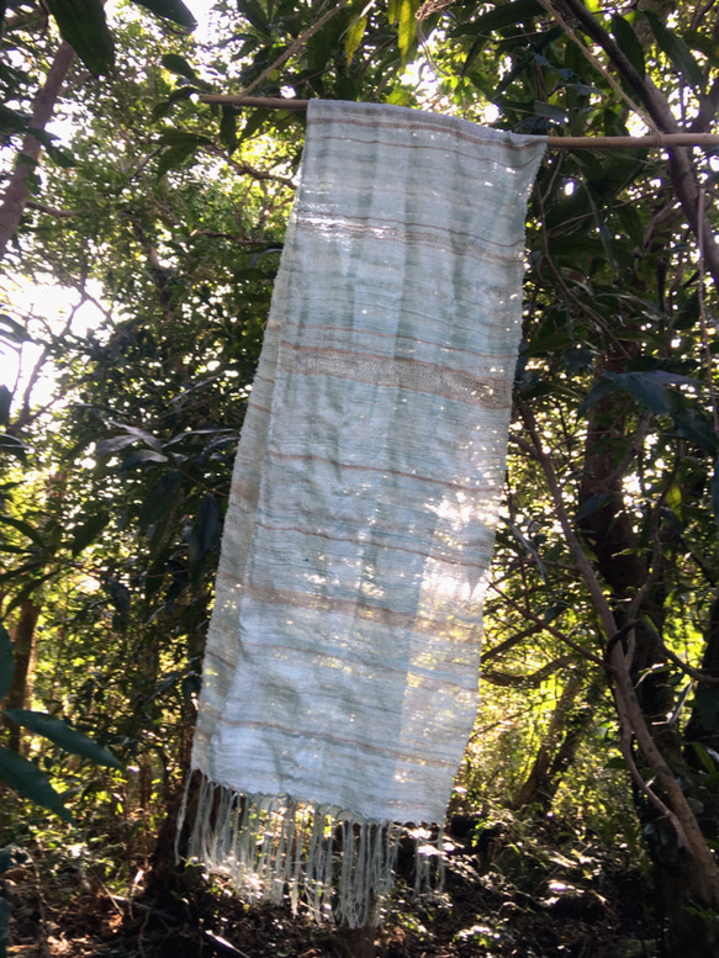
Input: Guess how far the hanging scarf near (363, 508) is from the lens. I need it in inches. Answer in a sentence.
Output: In camera coordinates, the hanging scarf near (363, 508) has a depth of 44.6 in.
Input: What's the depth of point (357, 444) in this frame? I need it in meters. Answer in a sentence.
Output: The z-distance from the camera to point (357, 444) is 1.143 m.
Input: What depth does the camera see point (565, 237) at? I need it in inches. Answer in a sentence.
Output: From the viewpoint of this photo, point (565, 237) is 56.1 in away.
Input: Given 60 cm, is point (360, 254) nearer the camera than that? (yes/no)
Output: No
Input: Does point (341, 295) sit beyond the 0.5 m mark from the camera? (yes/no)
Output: Yes
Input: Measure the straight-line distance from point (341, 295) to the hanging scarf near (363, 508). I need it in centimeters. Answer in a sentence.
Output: Point (341, 295) and the hanging scarf near (363, 508) sit about 25.7 cm from each other.
